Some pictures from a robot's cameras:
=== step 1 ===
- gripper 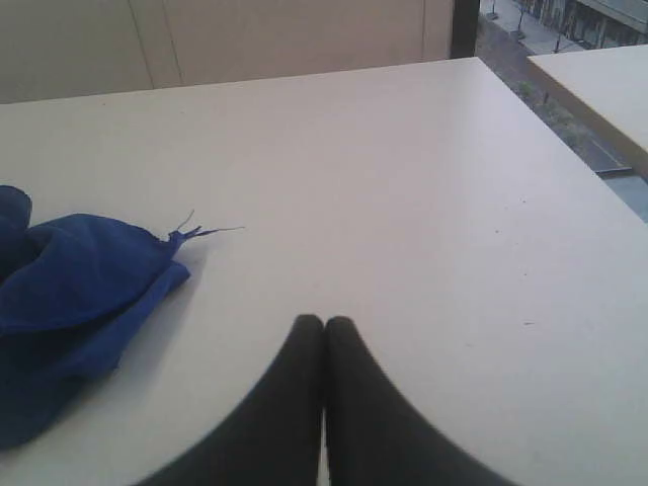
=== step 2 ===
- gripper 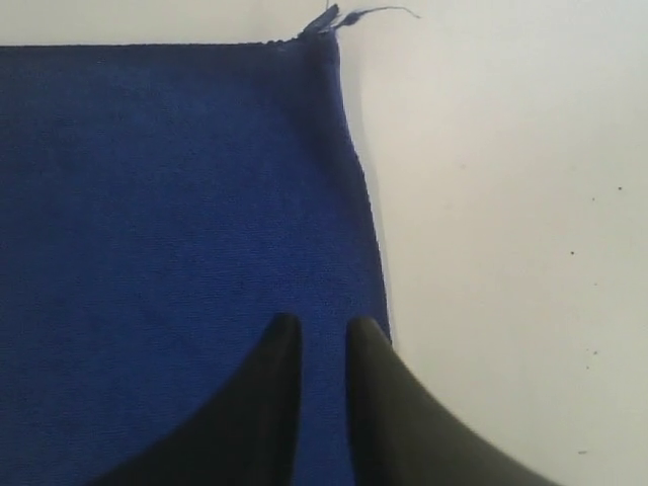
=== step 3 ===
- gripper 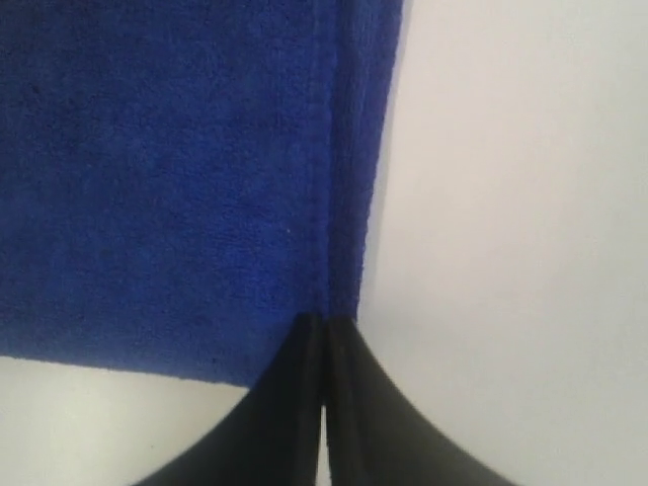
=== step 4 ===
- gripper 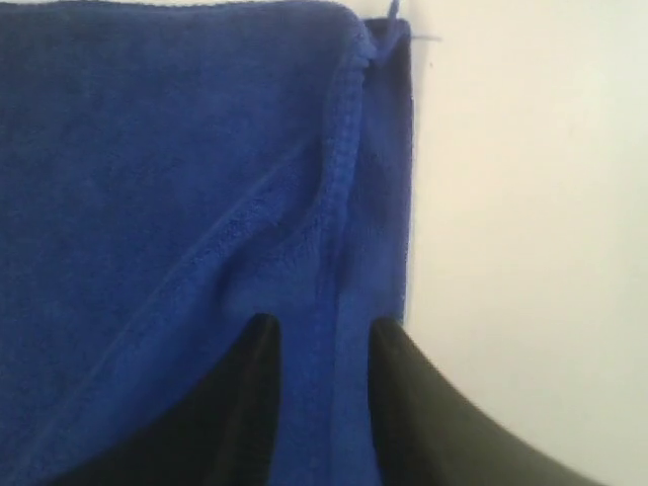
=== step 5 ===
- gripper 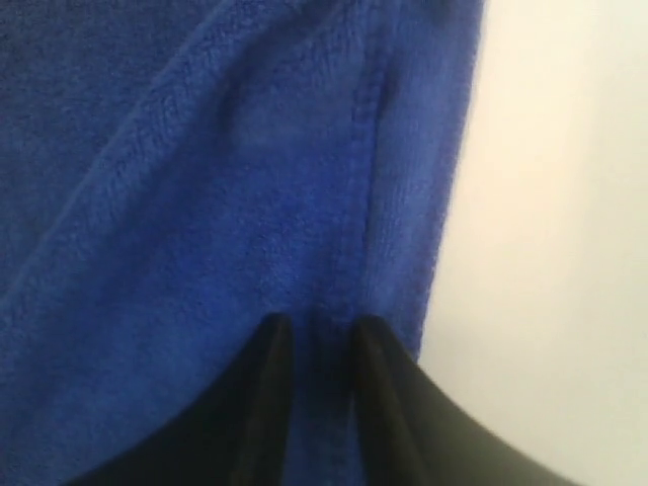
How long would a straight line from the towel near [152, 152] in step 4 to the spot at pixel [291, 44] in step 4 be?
6.5 centimetres
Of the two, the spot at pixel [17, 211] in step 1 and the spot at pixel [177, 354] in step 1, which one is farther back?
It would be the spot at pixel [17, 211] in step 1.
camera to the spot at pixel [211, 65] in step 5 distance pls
About 11.4 centimetres.
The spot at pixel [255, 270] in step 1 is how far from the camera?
About 37.0 centimetres.
